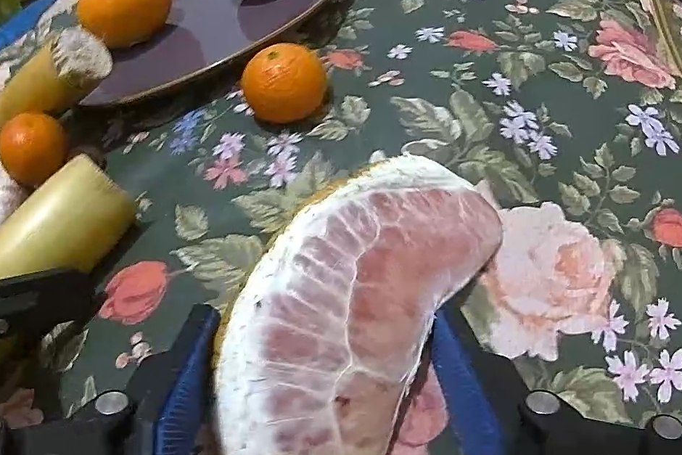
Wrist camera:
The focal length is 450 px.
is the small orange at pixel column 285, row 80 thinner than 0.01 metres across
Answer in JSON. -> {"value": false}
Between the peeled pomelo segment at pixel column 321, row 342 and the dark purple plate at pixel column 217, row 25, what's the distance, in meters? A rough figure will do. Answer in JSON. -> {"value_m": 0.22}
